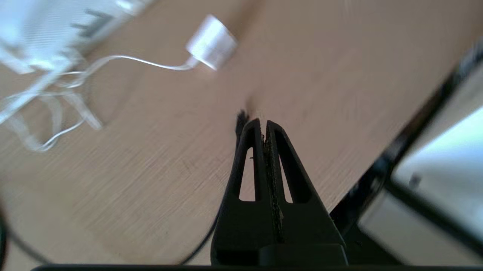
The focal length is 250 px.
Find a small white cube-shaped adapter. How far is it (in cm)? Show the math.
Position in the image: (212, 44)
Edges: (200, 61), (225, 26)
Size in the image = √((225 - 200)² + (61 - 26)²) = 43 px
Actual size ≈ 5.6 cm
Depth = focal length × actual size / size in the image = 250 × 5.6 / 43 = 32.6 cm
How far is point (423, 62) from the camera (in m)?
0.335
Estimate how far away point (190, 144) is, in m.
0.348
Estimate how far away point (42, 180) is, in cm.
36.5
